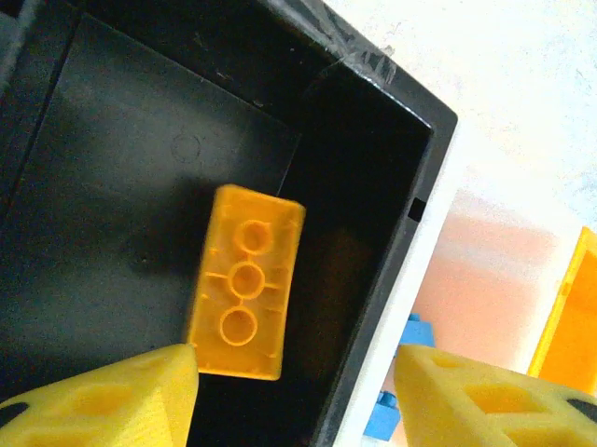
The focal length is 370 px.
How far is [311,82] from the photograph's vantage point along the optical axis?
0.12 metres

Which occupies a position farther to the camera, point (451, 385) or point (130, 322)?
point (130, 322)

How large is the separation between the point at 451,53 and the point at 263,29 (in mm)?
175

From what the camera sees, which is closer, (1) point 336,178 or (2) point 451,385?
(2) point 451,385

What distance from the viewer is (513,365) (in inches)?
7.30

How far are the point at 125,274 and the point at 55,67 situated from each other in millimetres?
80

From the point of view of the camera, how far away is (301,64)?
10.7 cm

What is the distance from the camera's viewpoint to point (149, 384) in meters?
0.07

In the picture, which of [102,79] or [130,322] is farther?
[130,322]

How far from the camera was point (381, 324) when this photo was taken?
123 millimetres

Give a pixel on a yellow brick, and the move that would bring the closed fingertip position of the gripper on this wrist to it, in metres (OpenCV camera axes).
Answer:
[244, 281], offset (-0.017, -0.016, 0.032)

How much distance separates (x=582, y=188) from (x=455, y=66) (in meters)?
0.23

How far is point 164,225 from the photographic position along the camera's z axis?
0.15m

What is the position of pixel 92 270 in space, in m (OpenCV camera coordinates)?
(-0.079, 0.018, 0.143)

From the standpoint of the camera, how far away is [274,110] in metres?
0.16

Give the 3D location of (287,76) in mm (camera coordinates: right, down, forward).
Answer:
(-2, -48, 118)

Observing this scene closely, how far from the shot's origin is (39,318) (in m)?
0.14

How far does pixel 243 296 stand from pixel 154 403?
58mm
